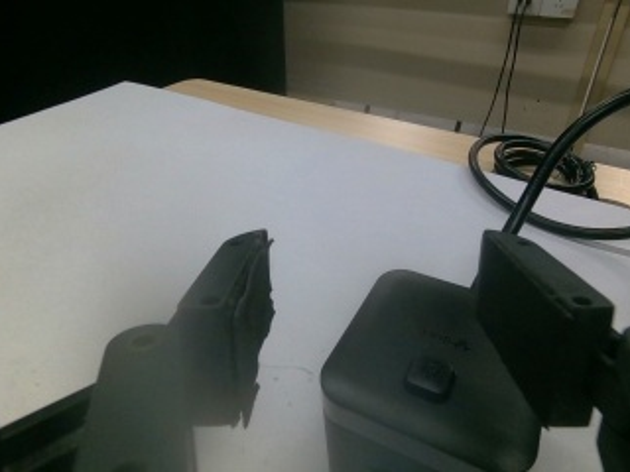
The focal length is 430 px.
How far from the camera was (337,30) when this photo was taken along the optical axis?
1.49m

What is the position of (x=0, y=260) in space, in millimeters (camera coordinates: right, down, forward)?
(-192, 15, 270)

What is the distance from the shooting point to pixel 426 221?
0.893ft

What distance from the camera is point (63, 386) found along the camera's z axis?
194mm

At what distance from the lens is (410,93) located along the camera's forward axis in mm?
1470

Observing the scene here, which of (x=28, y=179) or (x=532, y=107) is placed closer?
(x=28, y=179)

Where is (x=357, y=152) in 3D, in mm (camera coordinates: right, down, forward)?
(35, -69, 353)

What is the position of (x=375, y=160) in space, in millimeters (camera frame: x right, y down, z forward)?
(48, -61, 341)

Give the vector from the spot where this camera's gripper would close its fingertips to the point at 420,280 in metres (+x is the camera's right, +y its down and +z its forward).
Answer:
(0.023, 0.009, 0.038)

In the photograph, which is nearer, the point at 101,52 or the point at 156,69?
the point at 101,52

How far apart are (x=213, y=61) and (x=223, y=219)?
88.7cm

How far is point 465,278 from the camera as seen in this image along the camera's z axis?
22.8 centimetres

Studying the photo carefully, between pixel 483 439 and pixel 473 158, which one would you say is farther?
pixel 473 158

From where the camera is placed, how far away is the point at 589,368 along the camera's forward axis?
0.227ft

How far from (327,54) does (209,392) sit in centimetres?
163.3

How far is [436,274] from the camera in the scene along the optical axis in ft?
0.76

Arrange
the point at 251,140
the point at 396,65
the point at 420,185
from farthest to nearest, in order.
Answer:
1. the point at 396,65
2. the point at 251,140
3. the point at 420,185

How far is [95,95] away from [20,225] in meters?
0.26

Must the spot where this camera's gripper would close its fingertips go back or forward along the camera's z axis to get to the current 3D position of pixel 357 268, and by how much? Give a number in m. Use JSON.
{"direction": "forward", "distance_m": 0.130}

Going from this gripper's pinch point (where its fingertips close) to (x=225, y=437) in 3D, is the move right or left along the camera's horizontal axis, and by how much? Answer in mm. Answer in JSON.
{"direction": "left", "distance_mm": 49}

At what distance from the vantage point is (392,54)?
142.8cm

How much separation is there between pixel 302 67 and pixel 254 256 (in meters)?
1.68

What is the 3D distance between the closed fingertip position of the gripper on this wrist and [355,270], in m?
0.13

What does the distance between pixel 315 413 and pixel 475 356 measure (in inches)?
3.09

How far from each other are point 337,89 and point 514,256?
64.06 inches

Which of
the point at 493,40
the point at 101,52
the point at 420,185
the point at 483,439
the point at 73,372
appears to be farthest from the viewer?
the point at 493,40

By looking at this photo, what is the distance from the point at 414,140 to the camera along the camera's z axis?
0.41 m
